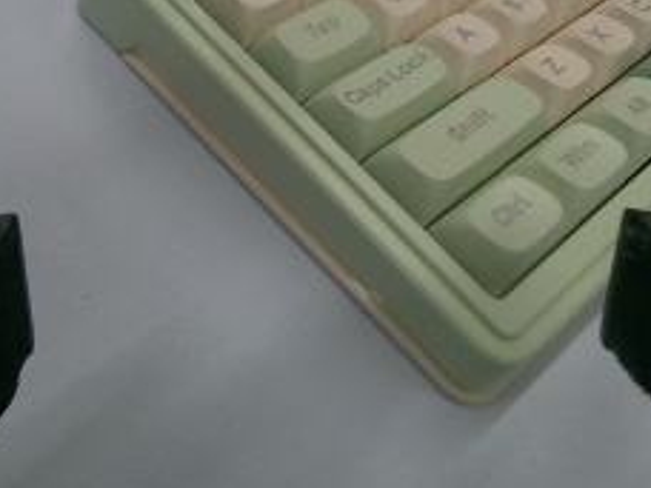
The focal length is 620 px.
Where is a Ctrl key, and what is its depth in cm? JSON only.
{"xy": [501, 229], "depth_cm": 11.5}
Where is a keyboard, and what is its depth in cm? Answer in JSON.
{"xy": [475, 49], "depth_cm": 14.0}
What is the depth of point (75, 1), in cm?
18.6
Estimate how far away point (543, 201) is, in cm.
12.0
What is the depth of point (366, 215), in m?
0.122
